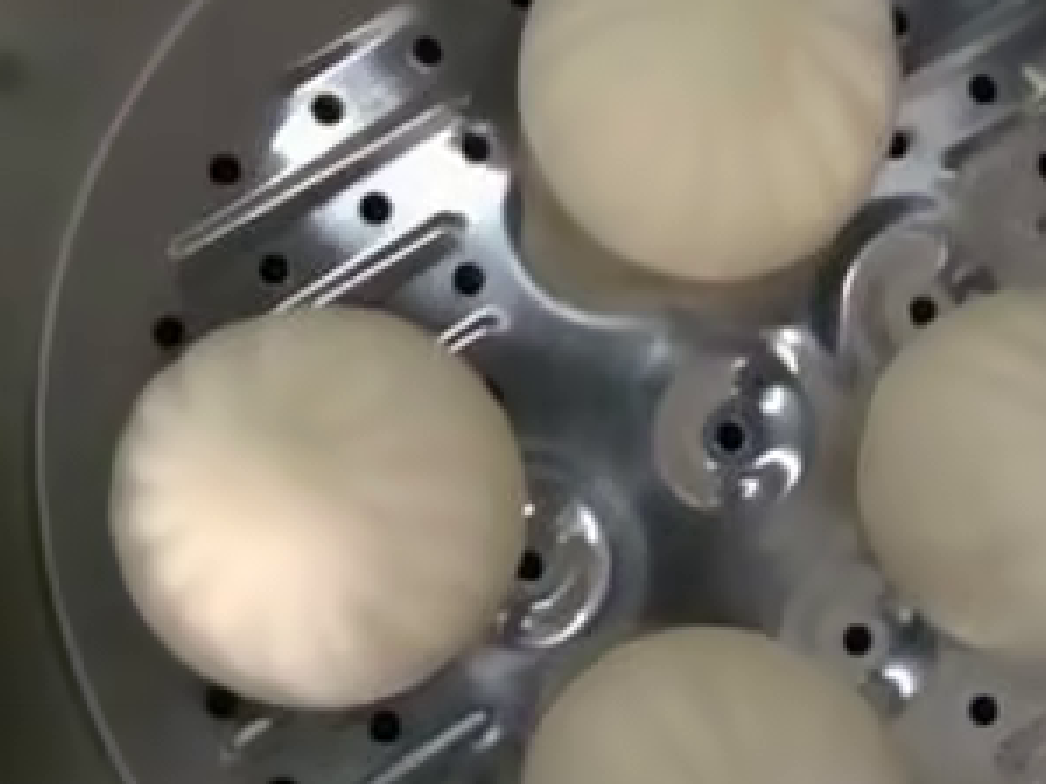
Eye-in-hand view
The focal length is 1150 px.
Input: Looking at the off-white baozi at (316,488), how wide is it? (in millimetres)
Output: 72
